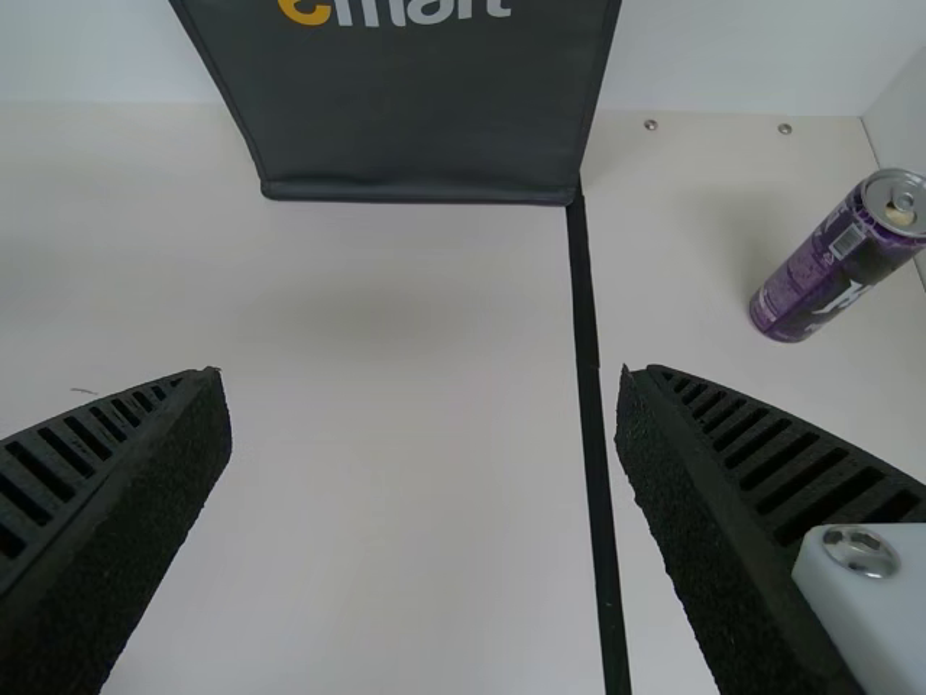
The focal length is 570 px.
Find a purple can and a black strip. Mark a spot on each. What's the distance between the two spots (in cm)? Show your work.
Purple can: pixel (832, 267), depth ~ 39.1 cm
Black strip: pixel (592, 364), depth ~ 47.2 cm
Gap in the image plane ~ 16.5 cm
Depth gap = 47.2 - 39.1 = 8.1 cm
Distance = sqrt(gap in the image plane**2 + depth gap**2) = sqrt(16.5**2 + 8.1**2) = 18.4 cm
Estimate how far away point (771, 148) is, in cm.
57.9
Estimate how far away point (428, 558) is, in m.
0.405
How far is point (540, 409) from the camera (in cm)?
45.5
